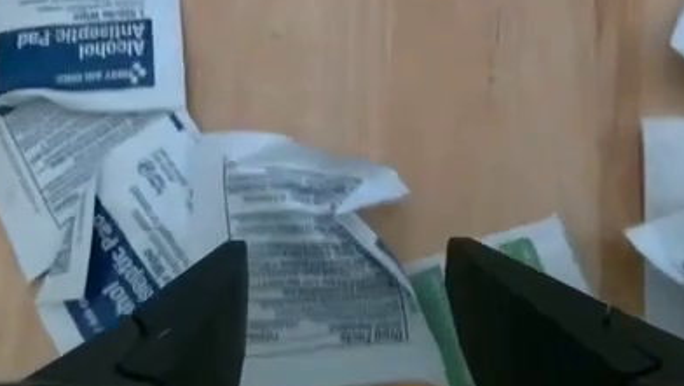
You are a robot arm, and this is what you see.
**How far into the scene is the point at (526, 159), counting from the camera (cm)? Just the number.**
12.7

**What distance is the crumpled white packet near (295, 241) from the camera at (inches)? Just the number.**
4.6

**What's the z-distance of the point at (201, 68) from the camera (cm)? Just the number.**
13.3

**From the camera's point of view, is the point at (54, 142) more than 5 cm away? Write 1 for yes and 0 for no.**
1

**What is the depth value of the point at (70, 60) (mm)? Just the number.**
129

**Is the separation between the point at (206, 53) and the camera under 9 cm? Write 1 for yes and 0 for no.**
0

